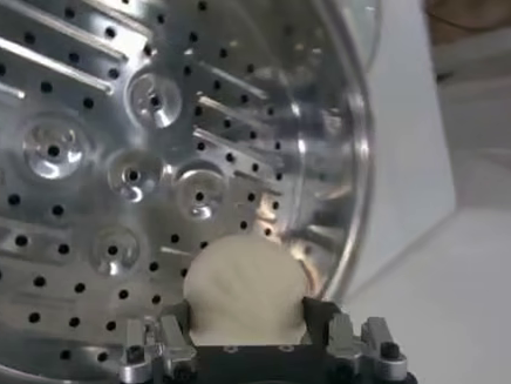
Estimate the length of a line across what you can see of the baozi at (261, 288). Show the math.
Real span ≈ 7.5 cm
Endpoints: (183, 290), (308, 288)
Span in the image = √((308 − 183)² + (290 − 288)²) = 125 px
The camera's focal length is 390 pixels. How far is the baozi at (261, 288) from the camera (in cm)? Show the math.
Distance from the camera = focal length × real span / span in the image = 390 × 7.5 / 125 = 23.4 cm
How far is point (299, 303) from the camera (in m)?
0.23
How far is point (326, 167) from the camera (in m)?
0.28
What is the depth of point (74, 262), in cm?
24.6
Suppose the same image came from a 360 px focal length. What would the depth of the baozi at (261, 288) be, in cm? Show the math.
Distance from the camera = focal length × real span / span in the image = 360 × 7.5 / 125 = 21.6 cm
